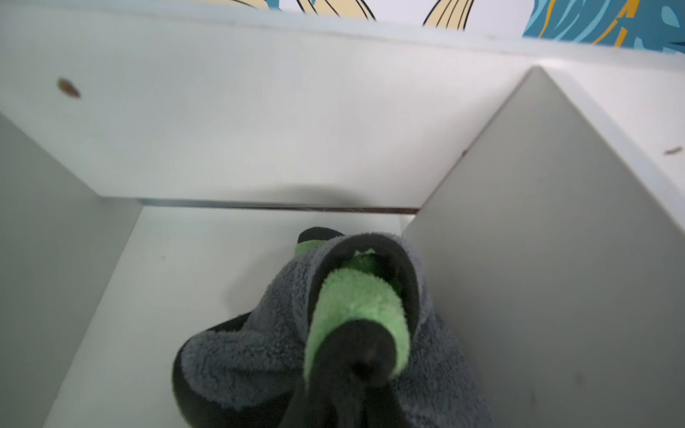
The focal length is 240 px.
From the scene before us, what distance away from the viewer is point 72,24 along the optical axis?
6.4 cm

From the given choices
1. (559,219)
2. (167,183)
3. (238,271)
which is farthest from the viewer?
(238,271)

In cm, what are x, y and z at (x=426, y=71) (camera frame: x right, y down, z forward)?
(2.7, -4.3, 7.7)

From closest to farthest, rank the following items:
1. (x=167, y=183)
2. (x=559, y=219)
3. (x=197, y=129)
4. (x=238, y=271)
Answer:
(x=559, y=219) → (x=197, y=129) → (x=167, y=183) → (x=238, y=271)

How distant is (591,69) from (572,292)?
0.069 m

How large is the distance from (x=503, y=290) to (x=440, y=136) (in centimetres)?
6.0

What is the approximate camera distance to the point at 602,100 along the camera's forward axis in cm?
8.5

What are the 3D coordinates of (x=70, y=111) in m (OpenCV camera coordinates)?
(-0.096, -0.034, 0.085)

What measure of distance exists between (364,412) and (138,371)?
0.121 m

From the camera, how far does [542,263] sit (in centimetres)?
7.2

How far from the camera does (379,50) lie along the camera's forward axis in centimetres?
7.2

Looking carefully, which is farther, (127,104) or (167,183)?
(167,183)

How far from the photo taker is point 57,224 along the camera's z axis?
10.4 centimetres

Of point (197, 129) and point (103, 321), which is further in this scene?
point (103, 321)

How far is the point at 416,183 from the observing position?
12.7 cm

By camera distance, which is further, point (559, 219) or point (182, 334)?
point (182, 334)

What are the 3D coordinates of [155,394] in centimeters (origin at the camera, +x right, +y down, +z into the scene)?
(-8.8, 8.0, 11.3)

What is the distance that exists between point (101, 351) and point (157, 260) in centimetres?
4.6

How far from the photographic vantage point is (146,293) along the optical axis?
0.134 metres

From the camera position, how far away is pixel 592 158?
0.061m

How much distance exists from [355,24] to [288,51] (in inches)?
0.87

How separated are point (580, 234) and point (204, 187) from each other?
0.479 feet

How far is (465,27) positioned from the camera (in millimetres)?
274
